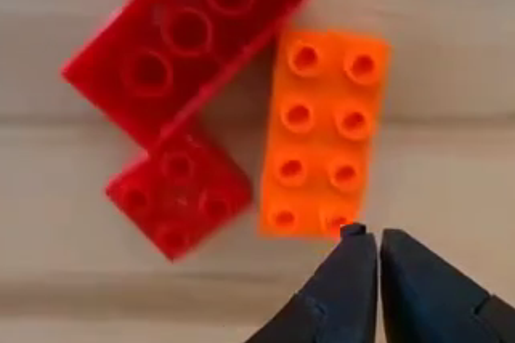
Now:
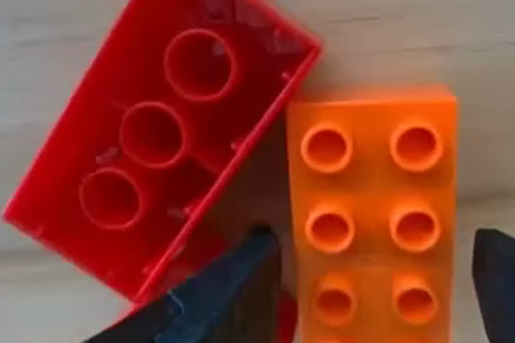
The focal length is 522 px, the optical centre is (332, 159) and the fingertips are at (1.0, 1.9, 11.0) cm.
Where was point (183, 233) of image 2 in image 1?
[194, 105]
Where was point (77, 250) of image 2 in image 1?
[112, 108]
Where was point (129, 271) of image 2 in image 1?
[148, 129]
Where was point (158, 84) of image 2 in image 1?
out of view
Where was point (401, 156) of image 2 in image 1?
[352, 73]
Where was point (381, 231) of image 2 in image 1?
[331, 123]
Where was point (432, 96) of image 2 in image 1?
[374, 37]
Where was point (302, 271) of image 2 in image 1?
[271, 143]
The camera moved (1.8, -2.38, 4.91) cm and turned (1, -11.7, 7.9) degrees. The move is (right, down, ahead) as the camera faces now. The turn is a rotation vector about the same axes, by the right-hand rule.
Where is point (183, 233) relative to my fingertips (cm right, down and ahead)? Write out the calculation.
In image 1: (194, 105)
Lens distortion: small
Without the rotation = (194, 105) rotated by (-1, 11.7, -7.9) degrees = (298, 127)
Parallax in x = 298 - 183 = 115 px
Pixels from centre = 298 - 332 = -34 px
Depth = (focal length * move right - pixels from centre * move ahead) / parallax = (522 * 1.8 - (-34) * 4.91) / 115 = (939.6 - (-166.94)) / 115 = 1106.54 / 115 = 9.6 cm
Right of the camera = (x - centre x) * depth / focal length = (183 - 332) * 9.6 / 522 = -2.7 cm
Down from the camera = (y - centre y) * depth / focal length = (233 - 159) * 9.6 / 522 = 1.4 cm
Offset = (right, down, depth) - fingertips = (-2.7, 1.4, 9.6) - (1.0, 1.9, 11.0) = (-3.7, -0.5, -1.4) cm
If I closed now, would that point be between the fingertips? maybe
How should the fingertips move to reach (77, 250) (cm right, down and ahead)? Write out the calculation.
In image 1: (112, 108)
Lens distortion: small
Without the rotation = (112, 108) rotated by (-1, 11.7, -7.9) degrees = (225, 142)
Parallax in x = 225 - 77 = 148 px
Pixels from centre = 225 - 332 = -107 px
Depth = (focal length * move right - pixels from centre * move ahead) / parallax = (522 * 1.8 - (-107) * 4.91) / 148 = (939.6 - (-525.37)) / 148 = 1464.97 / 148 = 9.9 cm
Right of the camera = (x - centre x) * depth / focal length = (77 - 332) * 9.9 / 522 = -4.8 cm
Down from the camera = (y - centre y) * depth / focal length = (250 - 159) * 9.9 / 522 = 1.7 cm
Offset = (right, down, depth) - fingertips = (-4.8, 1.7, 9.9) - (1.0, 1.9, 11.0) = (-5.8, -0.2, -1.1) cm
If I closed now, would that point be between the fingertips? no
